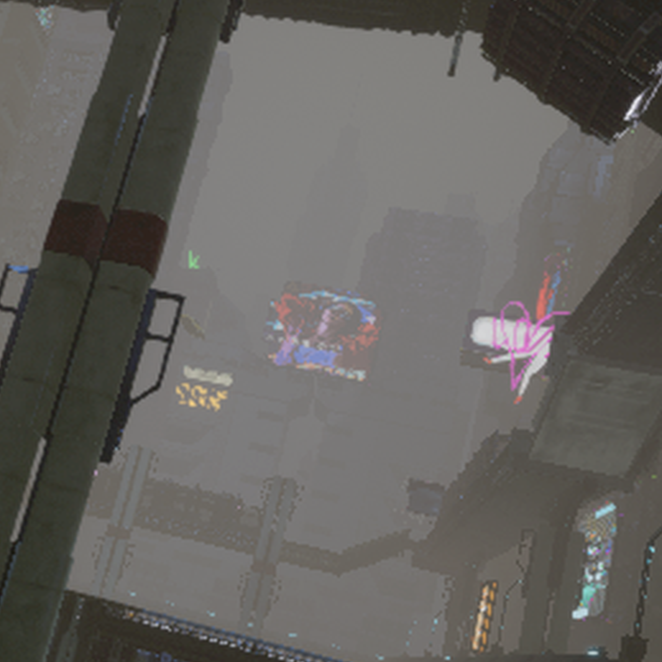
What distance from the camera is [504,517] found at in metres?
51.9

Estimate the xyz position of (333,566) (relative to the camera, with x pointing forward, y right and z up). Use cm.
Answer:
(7335, -6, -2177)

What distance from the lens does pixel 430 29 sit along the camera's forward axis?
81.9 feet

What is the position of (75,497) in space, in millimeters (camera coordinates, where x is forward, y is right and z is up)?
(13616, -4534, -2946)

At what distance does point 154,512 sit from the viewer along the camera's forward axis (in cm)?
7448

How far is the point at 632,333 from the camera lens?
32.6 m

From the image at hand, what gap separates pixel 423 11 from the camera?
24.3 m

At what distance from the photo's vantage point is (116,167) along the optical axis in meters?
16.4

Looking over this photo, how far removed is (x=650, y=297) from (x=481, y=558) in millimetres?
38196

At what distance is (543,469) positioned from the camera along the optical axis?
1568 inches

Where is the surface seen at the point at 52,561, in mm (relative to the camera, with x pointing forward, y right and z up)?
(13080, -4815, -3972)

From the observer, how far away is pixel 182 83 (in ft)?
55.1

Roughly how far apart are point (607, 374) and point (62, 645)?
84.2ft

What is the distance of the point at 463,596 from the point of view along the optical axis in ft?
214
